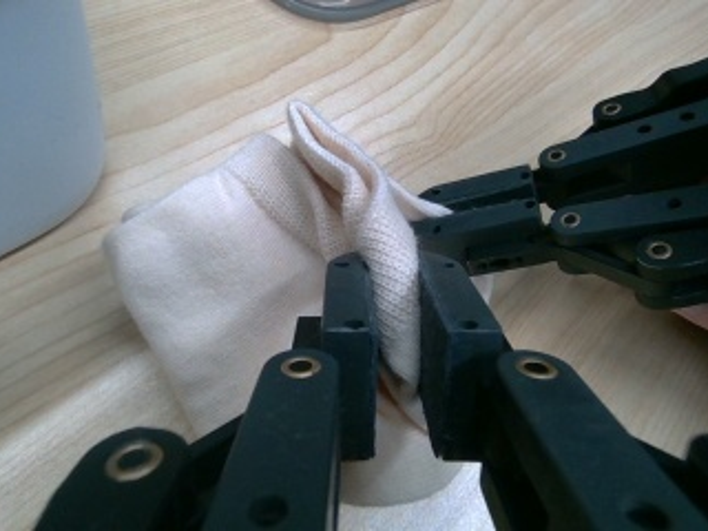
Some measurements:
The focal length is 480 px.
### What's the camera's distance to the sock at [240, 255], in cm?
Roughly 9.8 cm.

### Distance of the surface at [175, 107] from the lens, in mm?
Close to 168 mm.

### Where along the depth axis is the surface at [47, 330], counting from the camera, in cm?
The depth is 12.4 cm.

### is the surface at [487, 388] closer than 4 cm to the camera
no

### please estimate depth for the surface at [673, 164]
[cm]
Depth: 13.8 cm.

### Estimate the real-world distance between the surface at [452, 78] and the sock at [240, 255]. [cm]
About 16.1 cm.

